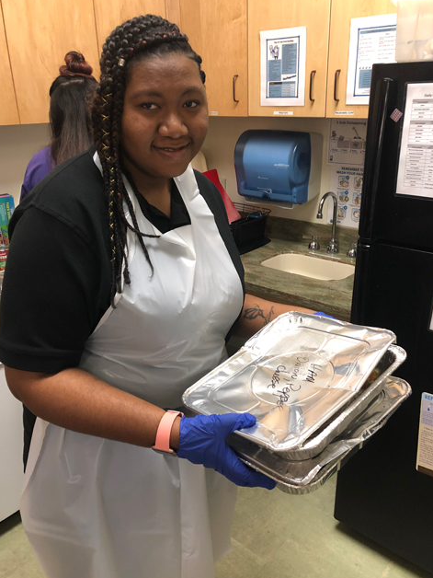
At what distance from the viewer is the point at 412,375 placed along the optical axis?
4.50ft

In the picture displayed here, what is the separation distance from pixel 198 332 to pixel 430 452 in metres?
0.89

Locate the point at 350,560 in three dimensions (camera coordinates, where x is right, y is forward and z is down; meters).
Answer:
(0.48, 1.67, 0.97)

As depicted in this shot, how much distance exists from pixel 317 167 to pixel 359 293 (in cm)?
107

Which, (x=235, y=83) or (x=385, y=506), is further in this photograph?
(x=235, y=83)

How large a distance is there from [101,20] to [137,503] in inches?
74.4

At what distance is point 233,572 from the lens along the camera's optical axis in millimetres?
1641

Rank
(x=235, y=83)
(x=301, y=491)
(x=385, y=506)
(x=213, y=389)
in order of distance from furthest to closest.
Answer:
(x=235, y=83) → (x=385, y=506) → (x=213, y=389) → (x=301, y=491)

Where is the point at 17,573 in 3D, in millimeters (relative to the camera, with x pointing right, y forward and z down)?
(-711, 1666, 1019)

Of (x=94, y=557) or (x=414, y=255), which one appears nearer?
(x=94, y=557)

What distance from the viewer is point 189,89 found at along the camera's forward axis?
828mm

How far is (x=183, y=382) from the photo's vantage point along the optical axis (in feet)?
3.27

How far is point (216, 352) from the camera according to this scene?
105 cm

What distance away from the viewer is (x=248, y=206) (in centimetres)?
264

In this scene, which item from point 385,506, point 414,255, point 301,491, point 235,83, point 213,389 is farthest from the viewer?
point 235,83

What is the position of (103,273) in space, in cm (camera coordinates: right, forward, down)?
(-20, 81, -3)

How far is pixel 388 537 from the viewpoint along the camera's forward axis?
63.0 inches

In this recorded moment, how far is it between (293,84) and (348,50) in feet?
0.83

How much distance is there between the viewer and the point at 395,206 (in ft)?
4.16

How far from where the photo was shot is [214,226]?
1.07 metres

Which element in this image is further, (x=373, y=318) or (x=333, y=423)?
(x=373, y=318)

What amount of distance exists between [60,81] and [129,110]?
3.76 feet

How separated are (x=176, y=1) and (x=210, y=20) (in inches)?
9.8
